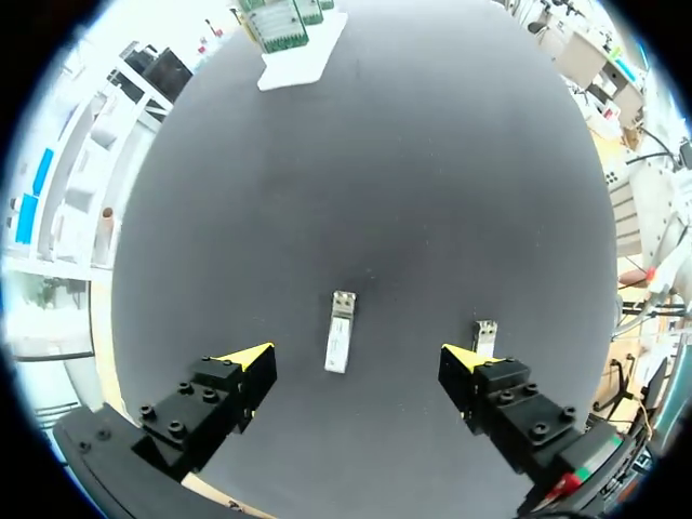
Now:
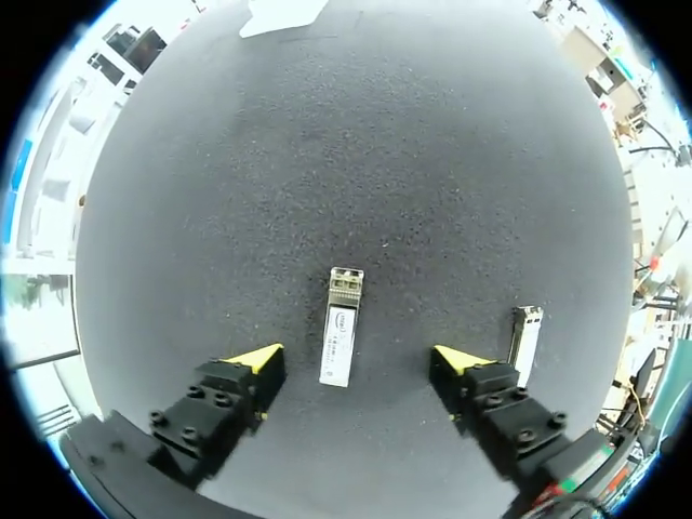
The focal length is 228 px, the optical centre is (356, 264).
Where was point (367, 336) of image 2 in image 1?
[357, 339]
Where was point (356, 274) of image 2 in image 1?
[350, 296]
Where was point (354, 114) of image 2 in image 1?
[350, 164]
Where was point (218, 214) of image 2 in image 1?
[247, 244]
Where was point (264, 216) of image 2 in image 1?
[282, 248]
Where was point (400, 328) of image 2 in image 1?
[383, 333]
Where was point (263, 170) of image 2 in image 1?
[281, 211]
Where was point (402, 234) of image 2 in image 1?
[385, 263]
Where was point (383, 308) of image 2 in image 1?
[370, 318]
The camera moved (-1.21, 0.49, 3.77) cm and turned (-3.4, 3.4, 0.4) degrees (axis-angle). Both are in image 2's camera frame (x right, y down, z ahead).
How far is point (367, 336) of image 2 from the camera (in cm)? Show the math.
Match in image 1: (357, 339)
Lens distortion: small
Without the rotation = (357, 339) rotated by (3.4, -3.4, -0.4) degrees = (344, 324)
Shift in x = 344 - 367 = -23 px
Pixels from centre = 344 - 356 = -12 px
Depth = (focal length * move right - pixels from centre * move ahead) / shift = (228 * (-1.21) - (-12) * 3.77) / (-23) = (-275.88 - (-45.24)) / (-23) = -230.64 / (-23) = 10.0 cm
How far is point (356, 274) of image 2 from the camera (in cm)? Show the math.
Match in image 1: (350, 296)
Lens distortion: small
Without the rotation = (350, 296) rotated by (3.4, -3.4, -0.4) degrees = (337, 282)
Shift in x = 337 - 356 = -19 px
Pixels from centre = 337 - 356 = -19 px
Depth = (focal length * move right - pixels from centre * move ahead) / shift = (228 * (-1.21) - (-19) * 3.77) / (-19) = (-275.88 - (-71.63)) / (-19) = -204.25 / (-19) = 10.8 cm
